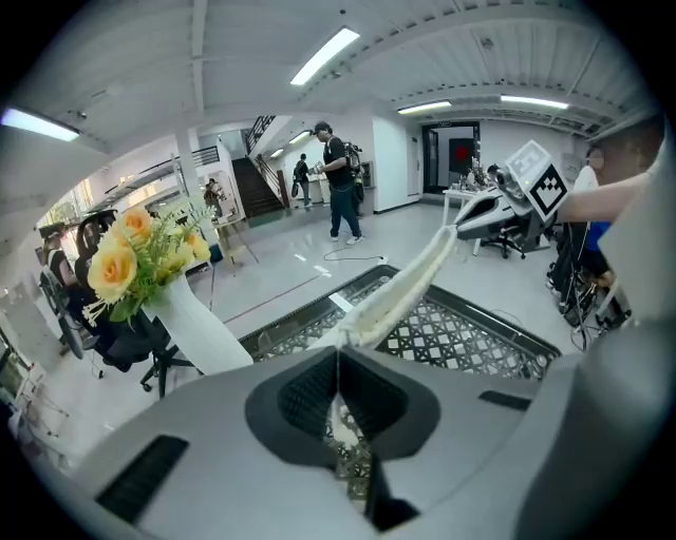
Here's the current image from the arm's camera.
the spot at x=341, y=312 camera depth ... 41 centimetres
the spot at x=212, y=248 depth estimate ... 257 centimetres
which nearer the spot at x=302, y=276 vs the spot at x=381, y=174 ... The spot at x=302, y=276
depth of the spot at x=395, y=159 ... 359 centimetres
depth reading for the spot at x=305, y=182 ... 419 centimetres
measured depth of the spot at x=342, y=167 ... 187 centimetres
